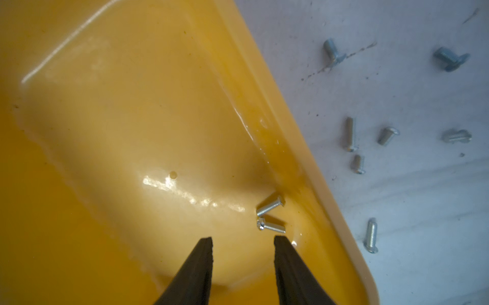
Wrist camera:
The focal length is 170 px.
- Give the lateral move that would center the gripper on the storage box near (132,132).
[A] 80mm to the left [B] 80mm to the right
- [A]
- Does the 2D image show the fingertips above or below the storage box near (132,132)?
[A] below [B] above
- [A]
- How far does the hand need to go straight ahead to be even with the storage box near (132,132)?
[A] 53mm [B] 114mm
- [A]
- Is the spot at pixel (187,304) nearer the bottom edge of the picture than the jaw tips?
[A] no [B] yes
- [B]
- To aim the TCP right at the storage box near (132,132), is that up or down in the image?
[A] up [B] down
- [A]
